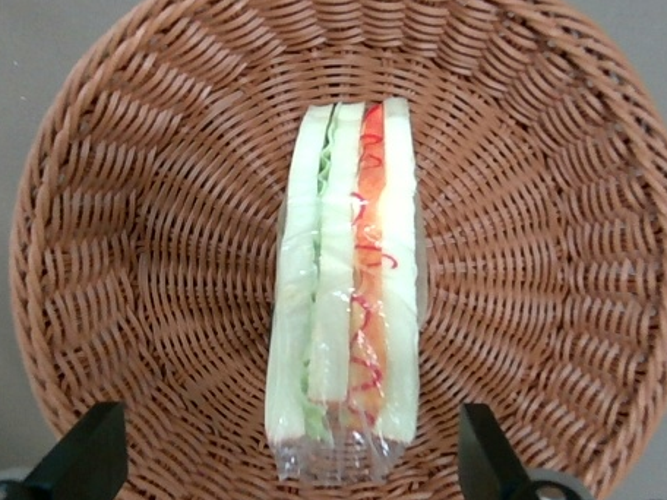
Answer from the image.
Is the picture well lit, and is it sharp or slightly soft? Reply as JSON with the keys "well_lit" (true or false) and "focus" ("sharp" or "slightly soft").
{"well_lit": true, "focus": "slightly soft"}
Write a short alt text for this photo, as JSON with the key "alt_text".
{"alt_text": "A wrapped sandwich, possibly a toy, lying in a round brown woven basket, with dark gripper fingers at the bottom corners."}
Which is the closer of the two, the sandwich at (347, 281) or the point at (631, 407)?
the sandwich at (347, 281)
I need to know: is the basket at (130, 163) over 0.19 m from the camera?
yes
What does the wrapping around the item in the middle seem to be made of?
Clear, thin plastic
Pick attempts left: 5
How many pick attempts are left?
There are 5 pick attempts left.
